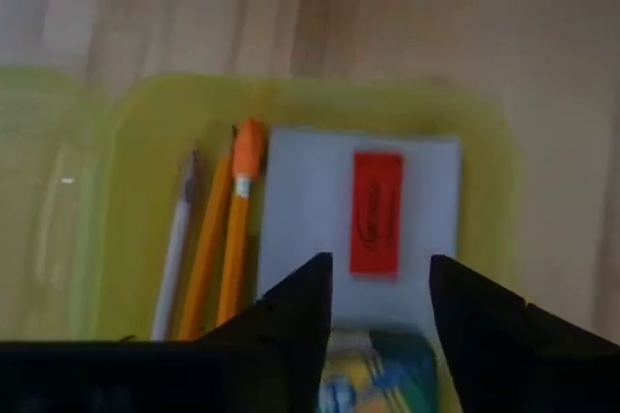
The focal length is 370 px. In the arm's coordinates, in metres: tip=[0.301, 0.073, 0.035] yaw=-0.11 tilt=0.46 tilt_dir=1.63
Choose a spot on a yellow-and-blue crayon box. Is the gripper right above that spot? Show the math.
Yellow-and-blue crayon box: pixel (374, 361)
Where the gripper would land: (388, 268)
Gap right in the image ≈ -0.006 m
Gap up in the image ≈ -0.032 m
Image right, in the arm's axes = (cos(yaw), sin(yaw)) = (cos(-0.11), sin(-0.11)) = (0.994, -0.110)
Image up, in the arm's axes = (-sin(yaw), cos(yaw)) = (0.110, 0.994)
Move = gap right · image right + gap up · image up = -0.006 · (0.994, -0.110) + (-0.032) · (0.110, 0.994) = (-0.009, -0.031) m
New position = tip + move = (0.301, 0.073) + (-0.009, -0.031) = (0.292, 0.042) m
Length of the move = √((-0.009)² + (-0.031)²) = 0.032 m
Lined up (within 0.02 m)? 0.032 ≥ 0.02, so no
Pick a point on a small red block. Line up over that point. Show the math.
Small red block: pixel (376, 215)
Where the gripper would land: (388, 268)
Gap right in the image ≈ -0.004 m
Gap up in the image ≈ 0.021 m
Image right, in the arm's axes = (cos(yaw), sin(yaw)) = (cos(-0.11), sin(-0.11)) = (0.994, -0.110)
Image up, in the arm's axes = (-sin(yaw), cos(yaw)) = (0.110, 0.994)
Move = gap right · image right + gap up · image up = -0.004 · (0.994, -0.110) + 0.021 · (0.110, 0.994) = (-0.002, 0.021) m
New position = tip + move = (0.301, 0.073) + (-0.002, 0.021) = (0.299, 0.094) m
Length of the move = √((-0.002)² + 0.021²) = 0.021 m
Lined up before the move (within 0.02 m)? 0.021 ≥ 0.02, so no
